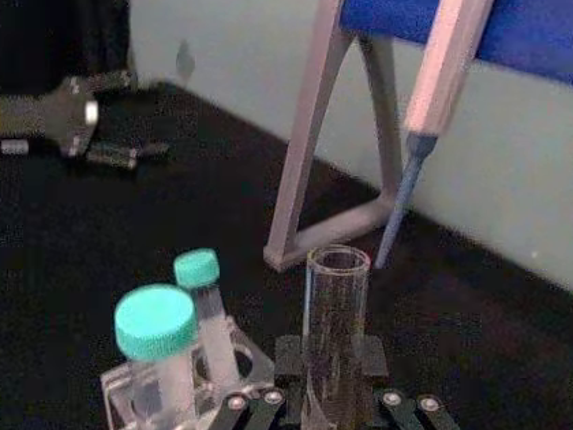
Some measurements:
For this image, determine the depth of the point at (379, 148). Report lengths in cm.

51.0 centimeters

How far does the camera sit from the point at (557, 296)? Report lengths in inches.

17.2 inches

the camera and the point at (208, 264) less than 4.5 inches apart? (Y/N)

N

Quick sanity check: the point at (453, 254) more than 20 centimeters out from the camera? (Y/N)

Y

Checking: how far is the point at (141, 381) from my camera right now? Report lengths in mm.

239 millimeters

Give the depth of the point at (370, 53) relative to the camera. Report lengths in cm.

43.2 centimeters

